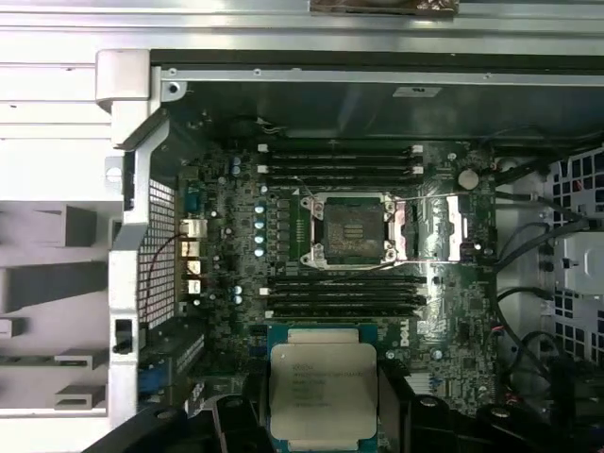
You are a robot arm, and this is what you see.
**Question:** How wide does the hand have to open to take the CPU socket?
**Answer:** around 9 cm

